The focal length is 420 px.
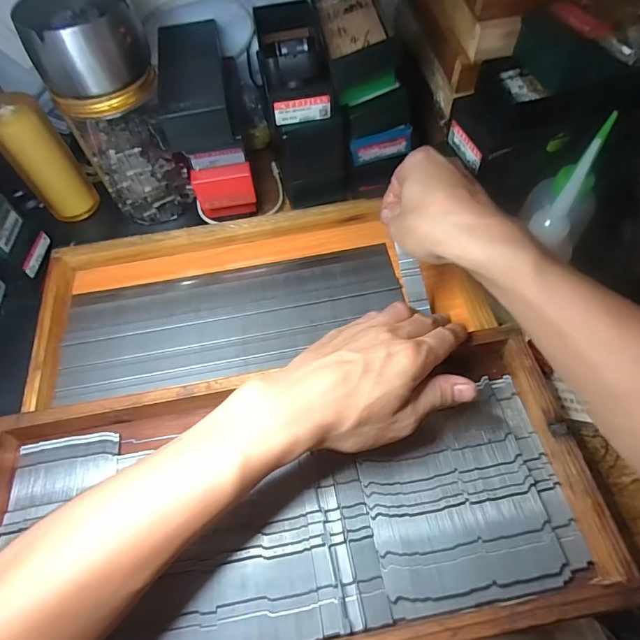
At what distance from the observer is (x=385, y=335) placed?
29.2 centimetres

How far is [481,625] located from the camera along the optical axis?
0.251 m

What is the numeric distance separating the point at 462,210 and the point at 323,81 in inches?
7.65

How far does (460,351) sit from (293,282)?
0.621ft

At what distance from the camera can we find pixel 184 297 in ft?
1.503

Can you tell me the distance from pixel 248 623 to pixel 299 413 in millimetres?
150

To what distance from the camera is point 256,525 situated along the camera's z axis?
309 mm

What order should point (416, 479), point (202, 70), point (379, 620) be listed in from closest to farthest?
point (379, 620) < point (416, 479) < point (202, 70)

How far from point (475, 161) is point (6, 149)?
0.443 m

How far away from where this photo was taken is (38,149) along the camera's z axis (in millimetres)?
429

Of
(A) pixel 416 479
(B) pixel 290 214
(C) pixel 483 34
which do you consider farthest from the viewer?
(B) pixel 290 214

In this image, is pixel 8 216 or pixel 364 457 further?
pixel 8 216

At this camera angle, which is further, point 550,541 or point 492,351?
point 492,351

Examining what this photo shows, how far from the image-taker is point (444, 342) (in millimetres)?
298

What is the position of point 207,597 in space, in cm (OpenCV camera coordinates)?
(-7.5, 18.6, 28.5)

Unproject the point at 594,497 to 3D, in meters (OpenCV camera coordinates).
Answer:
(0.183, 0.119, 0.284)

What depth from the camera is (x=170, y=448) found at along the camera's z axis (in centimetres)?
24.3

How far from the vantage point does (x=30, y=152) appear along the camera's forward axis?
42.5 centimetres

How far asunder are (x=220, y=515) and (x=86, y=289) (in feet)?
1.026

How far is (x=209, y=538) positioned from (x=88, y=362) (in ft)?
0.739

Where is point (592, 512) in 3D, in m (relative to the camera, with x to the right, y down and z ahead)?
(0.181, 0.128, 0.282)

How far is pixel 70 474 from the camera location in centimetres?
33.2

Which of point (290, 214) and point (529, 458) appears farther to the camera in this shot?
point (290, 214)
